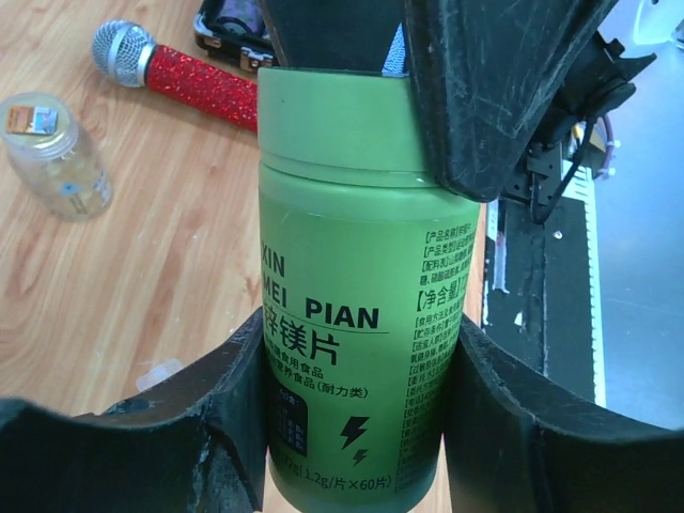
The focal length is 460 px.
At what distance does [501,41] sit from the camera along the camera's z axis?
69 mm

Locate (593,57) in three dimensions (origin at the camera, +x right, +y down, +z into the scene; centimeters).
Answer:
(21.4, -16.9, 38.0)

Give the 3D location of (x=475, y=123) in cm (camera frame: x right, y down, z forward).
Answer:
(2.1, -2.1, 7.3)

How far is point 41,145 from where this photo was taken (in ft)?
0.930

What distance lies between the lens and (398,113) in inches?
2.96

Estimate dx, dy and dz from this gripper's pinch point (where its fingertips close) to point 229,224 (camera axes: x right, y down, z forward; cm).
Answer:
(-10.0, -4.5, 24.1)

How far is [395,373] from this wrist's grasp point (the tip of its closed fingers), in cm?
5.4

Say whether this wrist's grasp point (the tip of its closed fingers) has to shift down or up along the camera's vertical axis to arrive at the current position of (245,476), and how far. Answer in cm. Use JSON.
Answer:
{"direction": "down", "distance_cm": 2.2}

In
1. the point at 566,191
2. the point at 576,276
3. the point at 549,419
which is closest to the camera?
the point at 549,419

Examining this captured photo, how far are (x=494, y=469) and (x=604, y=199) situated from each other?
0.513 meters

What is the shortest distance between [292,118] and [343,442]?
7.0cm

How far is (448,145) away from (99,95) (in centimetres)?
41.8

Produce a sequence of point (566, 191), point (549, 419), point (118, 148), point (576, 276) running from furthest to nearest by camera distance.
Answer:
1. point (566, 191)
2. point (576, 276)
3. point (118, 148)
4. point (549, 419)

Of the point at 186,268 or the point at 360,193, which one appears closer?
the point at 360,193

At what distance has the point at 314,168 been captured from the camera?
82 millimetres

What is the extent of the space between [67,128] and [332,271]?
10.81 inches

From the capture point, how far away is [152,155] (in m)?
0.396

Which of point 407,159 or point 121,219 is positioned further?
point 121,219

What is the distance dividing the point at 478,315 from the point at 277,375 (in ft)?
1.117

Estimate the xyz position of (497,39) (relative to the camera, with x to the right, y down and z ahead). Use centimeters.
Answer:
(2.4, -3.3, 6.9)

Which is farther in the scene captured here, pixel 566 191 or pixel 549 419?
pixel 566 191

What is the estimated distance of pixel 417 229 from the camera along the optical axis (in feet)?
0.274

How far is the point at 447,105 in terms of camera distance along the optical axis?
0.229 feet

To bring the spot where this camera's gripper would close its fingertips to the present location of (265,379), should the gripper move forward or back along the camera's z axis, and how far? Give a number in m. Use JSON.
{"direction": "back", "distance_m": 0.040}

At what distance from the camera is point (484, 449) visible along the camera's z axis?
8.5 cm

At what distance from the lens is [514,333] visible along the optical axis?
0.418 metres

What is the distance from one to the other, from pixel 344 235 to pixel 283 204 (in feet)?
0.044
